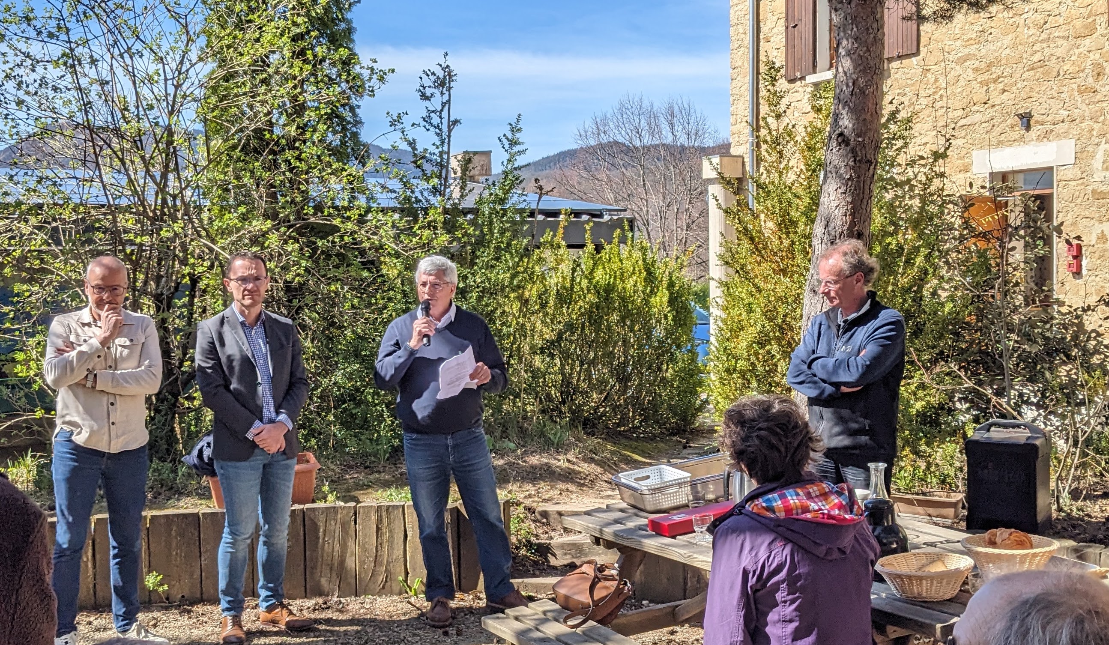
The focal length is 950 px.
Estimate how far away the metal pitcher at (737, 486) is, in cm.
353.5
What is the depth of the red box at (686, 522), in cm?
398.8
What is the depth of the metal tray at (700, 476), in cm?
431.6
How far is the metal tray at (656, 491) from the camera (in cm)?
432.0
